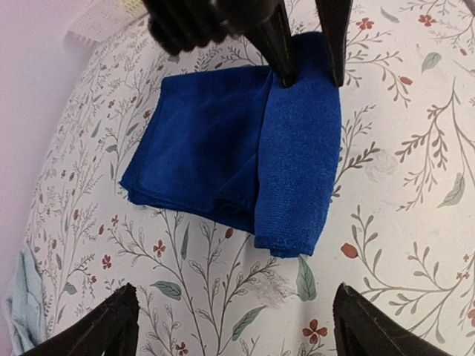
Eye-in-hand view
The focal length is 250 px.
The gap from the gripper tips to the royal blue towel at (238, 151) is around 11.7 cm.
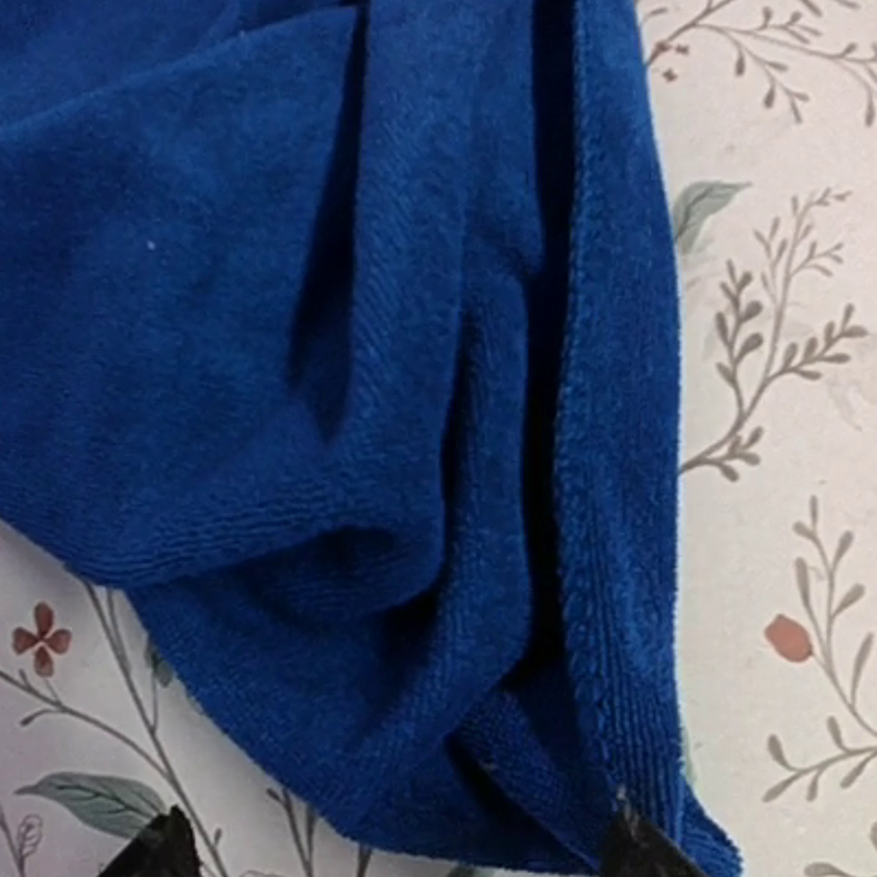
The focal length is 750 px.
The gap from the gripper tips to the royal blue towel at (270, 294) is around 9.7 cm.
